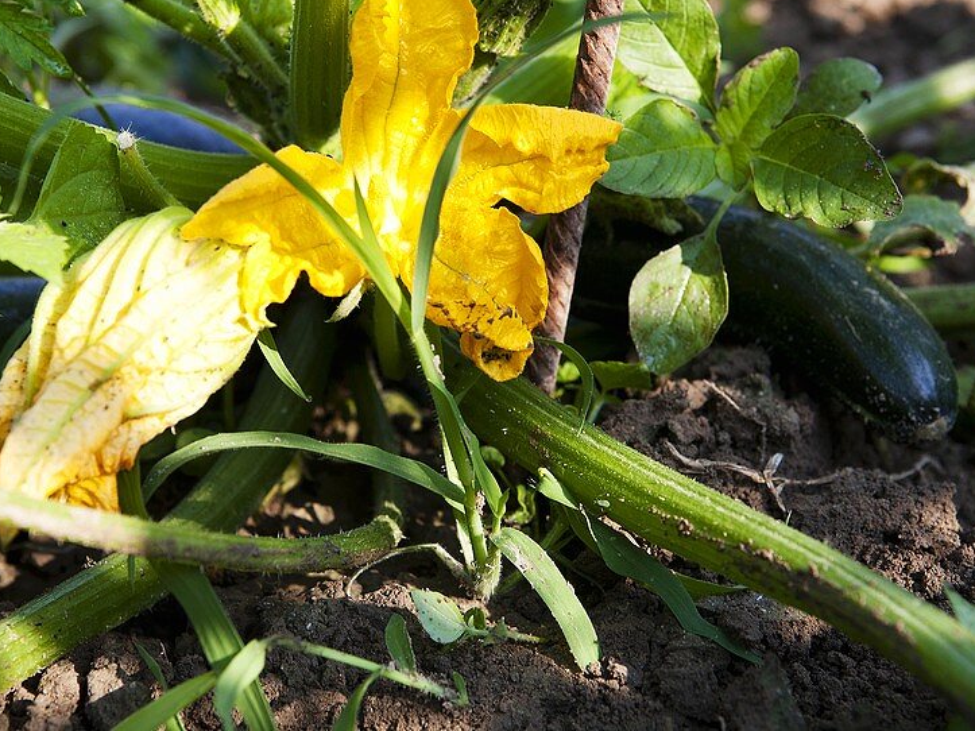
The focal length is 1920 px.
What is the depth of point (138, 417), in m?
0.527
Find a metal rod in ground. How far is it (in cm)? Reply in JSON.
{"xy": [599, 45], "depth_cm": 57.1}
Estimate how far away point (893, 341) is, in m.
0.639
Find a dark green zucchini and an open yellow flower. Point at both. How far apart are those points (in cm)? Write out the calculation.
Dark green zucchini: pixel (801, 316), depth ≈ 65.3 cm
Open yellow flower: pixel (406, 165), depth ≈ 56.1 cm
Gap across the image ≈ 14.5 cm
Depth gap = 65.3 − 56.1 = 9.2 cm
Distance = √(gap across the image² + depth gap²) = √(14.5² + 9.2²) = 17.2 cm
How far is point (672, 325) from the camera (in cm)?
59.8
